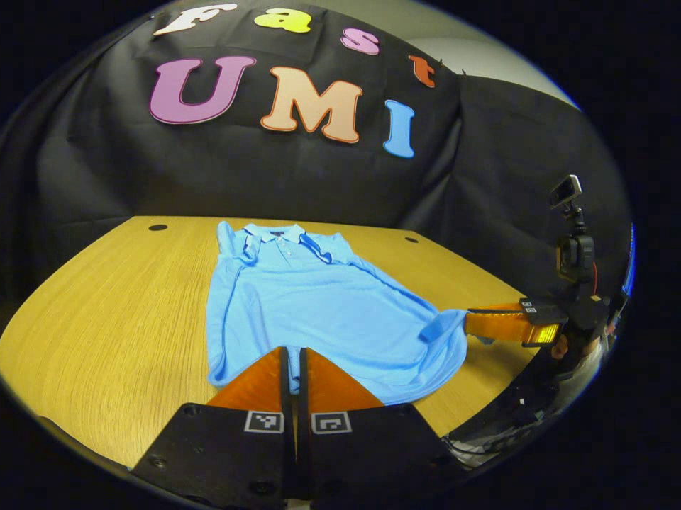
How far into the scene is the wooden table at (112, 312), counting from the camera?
Its depth is about 16.4 cm.

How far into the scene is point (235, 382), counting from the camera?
Its depth is about 9.0 cm.

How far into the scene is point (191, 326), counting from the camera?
Its depth is about 20.3 cm.

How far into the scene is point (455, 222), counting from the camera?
Its depth is about 82.6 cm.

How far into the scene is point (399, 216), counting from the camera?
Its depth is about 85.1 cm.

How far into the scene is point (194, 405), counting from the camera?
Its depth is about 5.7 cm.

